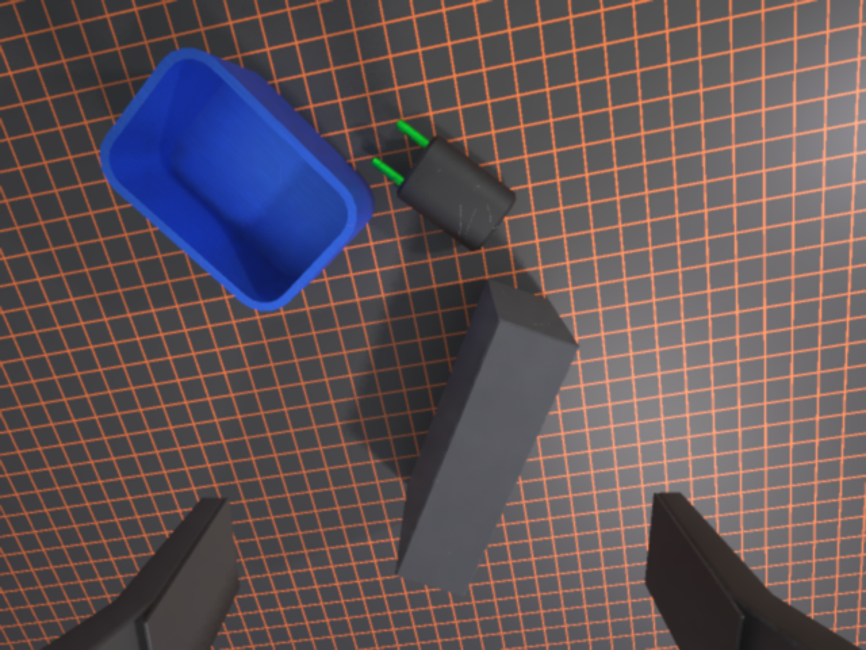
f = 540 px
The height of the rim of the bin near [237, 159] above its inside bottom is 5 centimeters.
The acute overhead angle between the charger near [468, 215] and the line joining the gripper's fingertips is 37 deg.
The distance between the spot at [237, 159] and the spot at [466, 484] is 18 centimeters.
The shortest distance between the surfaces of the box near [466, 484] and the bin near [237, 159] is 6 centimeters.
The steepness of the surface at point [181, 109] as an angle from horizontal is 90 deg.
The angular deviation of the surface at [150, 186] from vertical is 0 deg.
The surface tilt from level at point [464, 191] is 2 deg.
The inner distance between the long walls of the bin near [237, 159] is 6 centimeters.
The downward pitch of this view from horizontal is 72 deg.
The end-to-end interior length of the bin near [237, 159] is 8 centimeters.
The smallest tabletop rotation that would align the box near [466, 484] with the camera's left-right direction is 71 deg.
